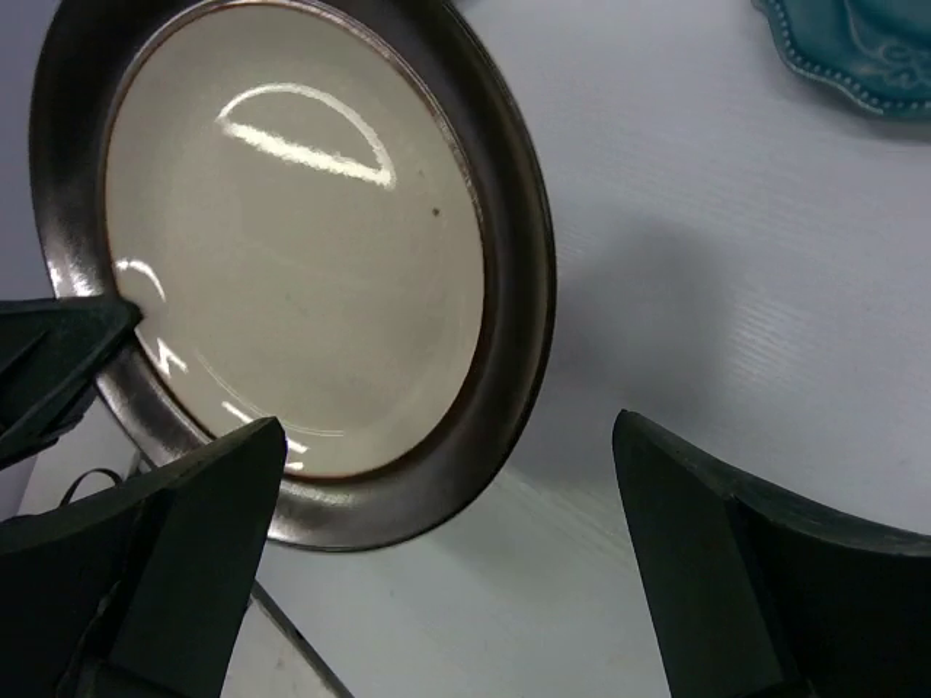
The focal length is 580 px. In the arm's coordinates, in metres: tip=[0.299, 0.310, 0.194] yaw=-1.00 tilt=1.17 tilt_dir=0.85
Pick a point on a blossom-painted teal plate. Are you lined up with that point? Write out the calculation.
Blossom-painted teal plate: pixel (861, 47)
Going straight down, the gripper lands at: (497, 432)
Offset right in the picture: about 0.110 m
Offset up in the picture: about 0.159 m
Picture right, in the arm's axes = (cos(yaw), sin(yaw)) = (cos(-1.00), sin(-1.00)) = (0.540, -0.841)
Picture up, in the arm's axes = (-sin(yaw), cos(yaw)) = (0.841, 0.540)
Move = offset right * picture right + offset up * picture up = 0.110 * (0.540, -0.841) + 0.159 * (0.841, 0.540) = (0.193, -0.007) m
Goal = tip + move = (0.299, 0.310) + (0.193, -0.007) = (0.492, 0.303) m
Length of the move = sqrt(0.193^2 + (-0.007)^2) = 0.193 m
Lined up (within 0.02 m)? 0.193 >= 0.02, so no
